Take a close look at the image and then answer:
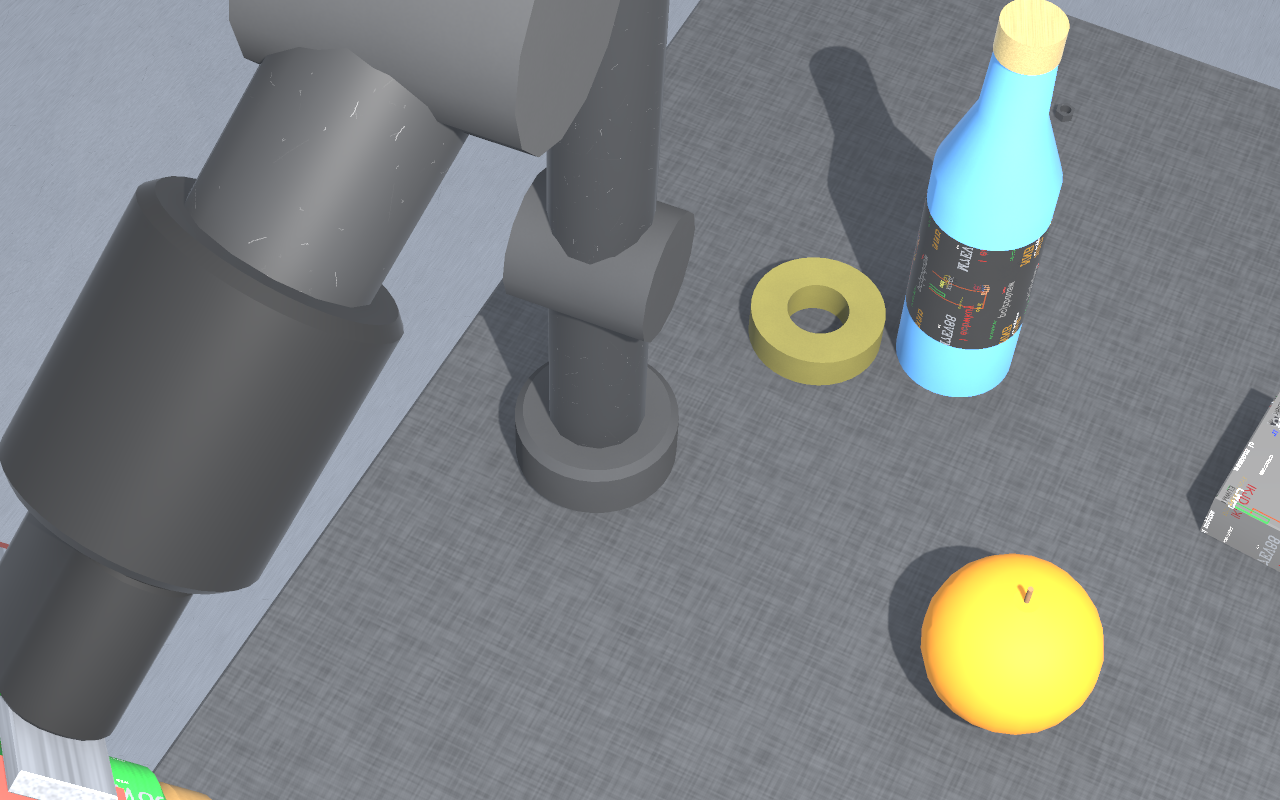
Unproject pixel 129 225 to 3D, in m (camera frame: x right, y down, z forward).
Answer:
(-0.109, -0.037, 0.444)

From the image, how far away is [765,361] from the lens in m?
1.06

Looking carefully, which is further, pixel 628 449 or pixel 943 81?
pixel 943 81

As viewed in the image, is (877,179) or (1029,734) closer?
(1029,734)

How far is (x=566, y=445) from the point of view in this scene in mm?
990

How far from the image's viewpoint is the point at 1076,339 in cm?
108.1

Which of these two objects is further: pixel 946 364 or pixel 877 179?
pixel 877 179

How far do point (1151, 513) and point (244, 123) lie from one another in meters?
0.68

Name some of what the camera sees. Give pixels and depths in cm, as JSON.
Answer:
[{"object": "nut", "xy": [1064, 108], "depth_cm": 117.6}, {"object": "bottle", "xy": [987, 214], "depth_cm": 94.5}]

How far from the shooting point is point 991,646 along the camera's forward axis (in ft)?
2.93

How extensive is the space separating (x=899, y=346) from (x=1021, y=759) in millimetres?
232

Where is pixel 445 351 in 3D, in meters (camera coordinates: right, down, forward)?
(-0.199, -0.050, 2.122)

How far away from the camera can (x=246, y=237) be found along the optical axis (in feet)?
1.44

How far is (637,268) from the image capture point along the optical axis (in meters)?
0.88

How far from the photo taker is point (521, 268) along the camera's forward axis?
89.1 centimetres

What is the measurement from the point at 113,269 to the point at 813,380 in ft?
2.12

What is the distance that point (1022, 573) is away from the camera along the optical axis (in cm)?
91.0

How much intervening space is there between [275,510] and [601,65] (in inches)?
14.53
